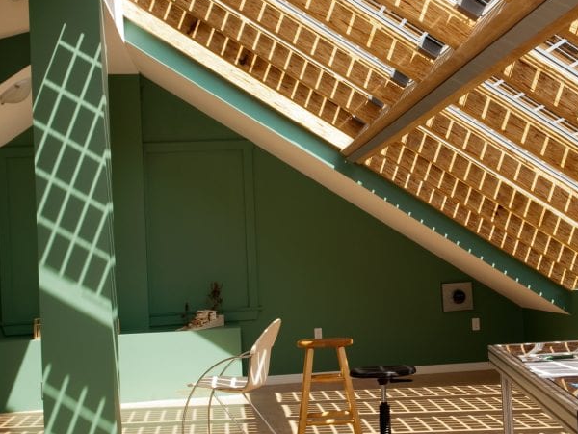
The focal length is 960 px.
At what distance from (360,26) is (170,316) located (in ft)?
17.5

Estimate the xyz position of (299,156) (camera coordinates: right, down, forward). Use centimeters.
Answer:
(9, -55, 880)

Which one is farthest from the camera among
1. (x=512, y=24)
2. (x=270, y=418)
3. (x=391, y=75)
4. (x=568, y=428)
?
(x=270, y=418)

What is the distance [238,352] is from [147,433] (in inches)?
74.1

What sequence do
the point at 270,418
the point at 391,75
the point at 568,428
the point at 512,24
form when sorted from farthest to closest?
the point at 270,418 > the point at 391,75 > the point at 512,24 > the point at 568,428

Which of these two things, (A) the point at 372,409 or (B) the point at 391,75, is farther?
(A) the point at 372,409

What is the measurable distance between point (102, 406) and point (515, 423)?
2.90 meters

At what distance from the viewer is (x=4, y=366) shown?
346 inches

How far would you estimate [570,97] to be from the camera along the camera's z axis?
4.60 metres

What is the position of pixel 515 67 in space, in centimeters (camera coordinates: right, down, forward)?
(111, -74, 463)

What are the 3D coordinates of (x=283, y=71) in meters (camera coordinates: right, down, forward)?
(-0.04, -1.08, 7.15)

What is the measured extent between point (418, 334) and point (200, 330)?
2.36 m

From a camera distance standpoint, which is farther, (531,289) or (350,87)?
(531,289)

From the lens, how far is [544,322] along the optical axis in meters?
9.24

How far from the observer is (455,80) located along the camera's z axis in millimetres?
4757

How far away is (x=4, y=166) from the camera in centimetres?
987

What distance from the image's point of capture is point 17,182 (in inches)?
389

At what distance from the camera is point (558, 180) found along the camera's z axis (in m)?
6.11

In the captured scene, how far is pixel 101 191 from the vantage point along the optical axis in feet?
19.5

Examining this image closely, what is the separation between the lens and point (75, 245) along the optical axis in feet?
19.2

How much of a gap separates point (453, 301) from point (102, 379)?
5.01 m

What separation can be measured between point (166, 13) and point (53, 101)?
1.87m

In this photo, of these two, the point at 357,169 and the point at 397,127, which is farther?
the point at 357,169
